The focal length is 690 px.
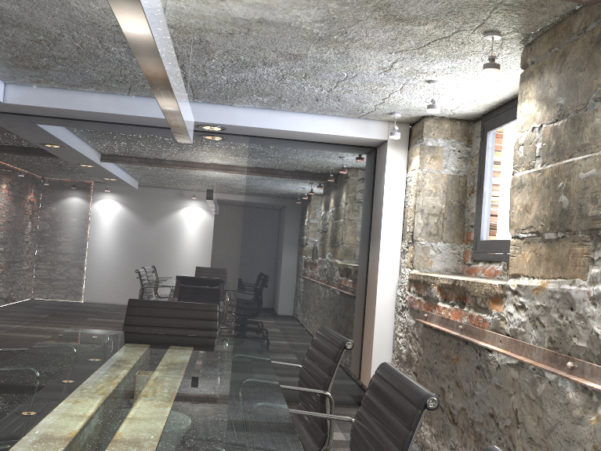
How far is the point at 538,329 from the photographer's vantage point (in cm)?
272

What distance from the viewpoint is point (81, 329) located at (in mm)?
3248

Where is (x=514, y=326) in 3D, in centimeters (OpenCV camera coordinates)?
(91, 43, 292)

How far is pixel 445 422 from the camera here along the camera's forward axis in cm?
375

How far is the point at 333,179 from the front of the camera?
17.7 feet

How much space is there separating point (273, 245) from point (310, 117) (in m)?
1.02

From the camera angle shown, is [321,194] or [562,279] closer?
[562,279]

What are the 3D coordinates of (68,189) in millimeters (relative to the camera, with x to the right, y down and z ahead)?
(-1730, -269, 5227)

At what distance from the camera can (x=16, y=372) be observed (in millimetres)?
2147

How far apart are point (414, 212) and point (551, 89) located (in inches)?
79.0

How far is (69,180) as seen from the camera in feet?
17.2

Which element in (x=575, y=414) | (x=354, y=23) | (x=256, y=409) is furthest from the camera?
(x=354, y=23)

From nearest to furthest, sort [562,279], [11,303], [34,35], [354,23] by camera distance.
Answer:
[562,279] → [354,23] → [34,35] → [11,303]

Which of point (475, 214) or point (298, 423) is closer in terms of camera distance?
point (298, 423)

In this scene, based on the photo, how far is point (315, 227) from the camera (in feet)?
17.6

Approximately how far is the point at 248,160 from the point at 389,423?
12.5 ft

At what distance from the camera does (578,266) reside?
8.06ft

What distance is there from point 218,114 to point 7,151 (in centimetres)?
162

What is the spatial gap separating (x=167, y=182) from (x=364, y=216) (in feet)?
5.05

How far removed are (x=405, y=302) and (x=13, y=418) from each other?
3442 mm

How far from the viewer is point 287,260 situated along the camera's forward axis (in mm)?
5345

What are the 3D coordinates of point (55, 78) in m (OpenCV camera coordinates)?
(-1.59, -0.95, 4.56)

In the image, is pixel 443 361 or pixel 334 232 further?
pixel 334 232
